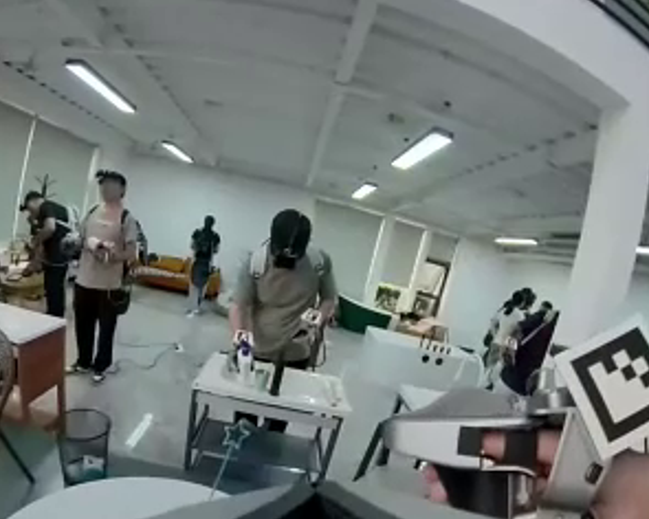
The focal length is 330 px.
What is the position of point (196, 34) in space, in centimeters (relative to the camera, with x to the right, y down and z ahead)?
(-97.8, -182.0, 234.2)

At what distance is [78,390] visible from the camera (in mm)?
2092

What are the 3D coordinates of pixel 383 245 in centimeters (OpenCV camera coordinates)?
(89.8, -22.8, 501.5)

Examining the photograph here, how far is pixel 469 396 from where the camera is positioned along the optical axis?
1.10 m

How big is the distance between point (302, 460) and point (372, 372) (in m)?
2.70

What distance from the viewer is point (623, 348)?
0.487 ft

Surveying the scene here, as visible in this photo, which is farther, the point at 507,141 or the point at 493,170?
the point at 493,170

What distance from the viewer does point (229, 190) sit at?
17.626 ft

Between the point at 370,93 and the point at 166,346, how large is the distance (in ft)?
10.65

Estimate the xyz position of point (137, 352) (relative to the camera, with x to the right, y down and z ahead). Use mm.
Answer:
(-1964, 931, 3071)

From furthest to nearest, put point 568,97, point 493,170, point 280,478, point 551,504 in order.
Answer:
point 493,170 > point 568,97 > point 280,478 > point 551,504

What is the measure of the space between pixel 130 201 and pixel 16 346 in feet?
15.85

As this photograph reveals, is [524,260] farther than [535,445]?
Yes

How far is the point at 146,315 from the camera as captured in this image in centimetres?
431.6

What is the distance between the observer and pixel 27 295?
3179 millimetres

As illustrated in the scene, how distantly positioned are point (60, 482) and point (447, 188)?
16.171 ft

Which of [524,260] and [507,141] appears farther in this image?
[524,260]

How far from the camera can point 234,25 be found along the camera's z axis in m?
2.19

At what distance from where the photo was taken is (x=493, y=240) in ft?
15.99

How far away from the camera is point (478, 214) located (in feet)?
15.80

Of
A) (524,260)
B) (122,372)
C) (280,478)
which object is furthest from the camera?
(524,260)

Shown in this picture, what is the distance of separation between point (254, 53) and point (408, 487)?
121.25 inches

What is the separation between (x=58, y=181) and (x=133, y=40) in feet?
10.49
